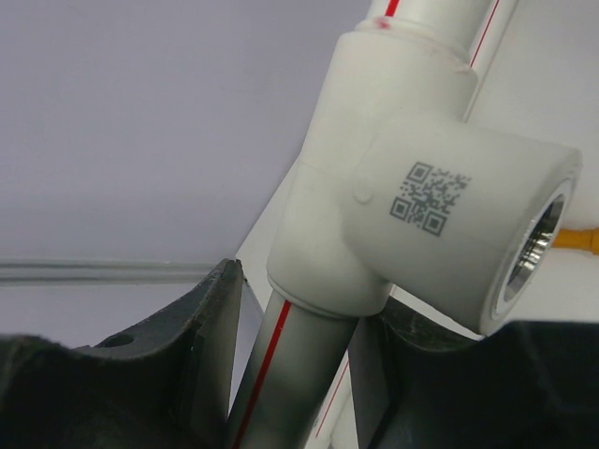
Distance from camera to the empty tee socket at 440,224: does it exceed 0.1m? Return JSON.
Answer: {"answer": false}
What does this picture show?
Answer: A black gripper is positioned around a white pipe with a red stripe, just below a white tee fitting that has a QR code on its side branch.
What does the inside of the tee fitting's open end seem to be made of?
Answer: It seems to be lined with shiny, silvery metal.
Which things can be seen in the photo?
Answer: In view are white pipes with red stripes, a white tee fitting with a printed code, black gripper fingers and part of an orange-yellow object.
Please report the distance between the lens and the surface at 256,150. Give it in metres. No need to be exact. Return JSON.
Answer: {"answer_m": 0.62}
